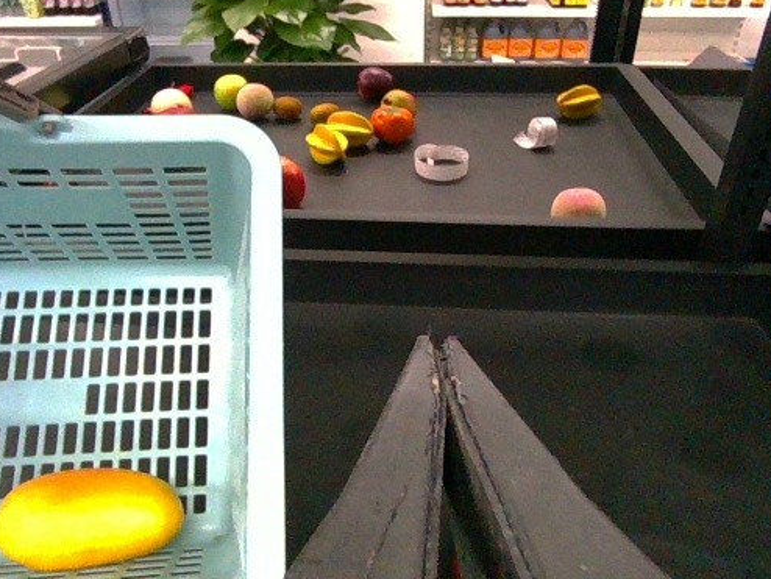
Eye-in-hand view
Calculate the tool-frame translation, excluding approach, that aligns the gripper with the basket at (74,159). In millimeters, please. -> left 183 millimeters / down 86 millimeters
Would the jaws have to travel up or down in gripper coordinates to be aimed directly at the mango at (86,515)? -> down
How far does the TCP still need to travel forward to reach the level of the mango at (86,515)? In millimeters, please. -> 165 millimeters
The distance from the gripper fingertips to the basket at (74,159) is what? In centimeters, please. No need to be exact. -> 32 centimeters
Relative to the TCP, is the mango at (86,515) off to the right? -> no
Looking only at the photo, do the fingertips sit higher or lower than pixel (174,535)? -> higher
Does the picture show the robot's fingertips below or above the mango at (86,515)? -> above
